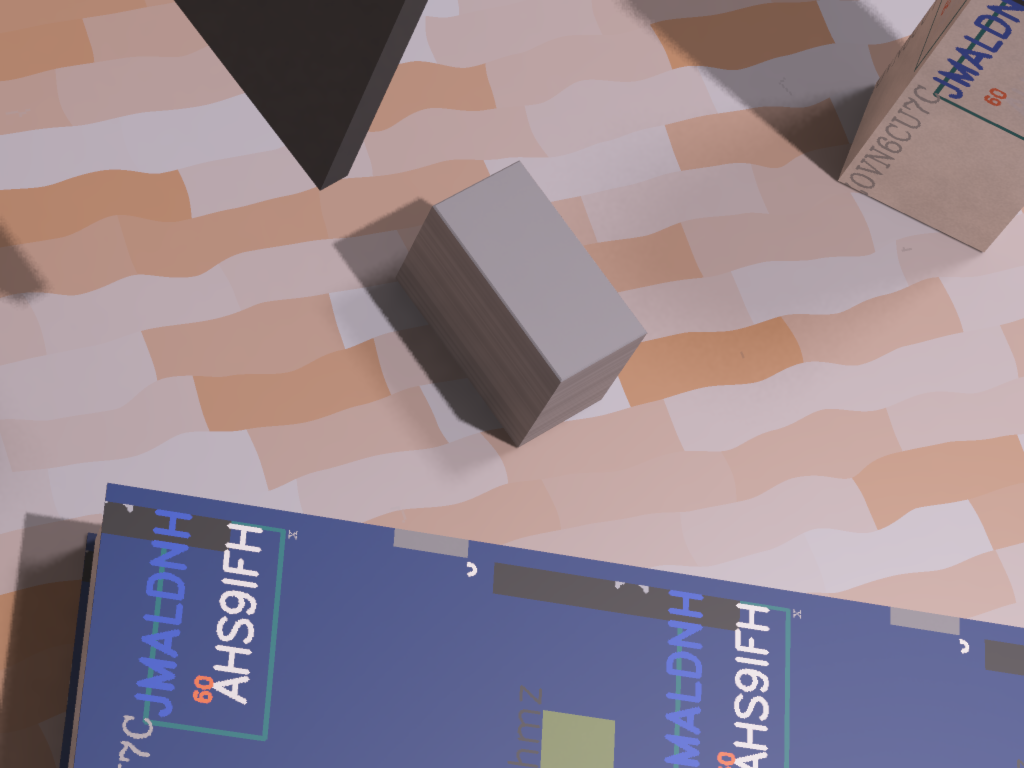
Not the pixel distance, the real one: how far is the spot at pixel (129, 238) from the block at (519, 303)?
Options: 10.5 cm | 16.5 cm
10.5 cm

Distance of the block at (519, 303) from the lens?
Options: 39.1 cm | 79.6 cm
79.6 cm

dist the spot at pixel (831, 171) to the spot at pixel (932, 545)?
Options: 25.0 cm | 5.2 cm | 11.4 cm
11.4 cm

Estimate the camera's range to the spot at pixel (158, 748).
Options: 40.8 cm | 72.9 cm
72.9 cm

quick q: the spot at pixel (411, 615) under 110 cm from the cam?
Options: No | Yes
Yes

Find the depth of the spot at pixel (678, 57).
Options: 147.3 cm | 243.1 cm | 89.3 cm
89.3 cm

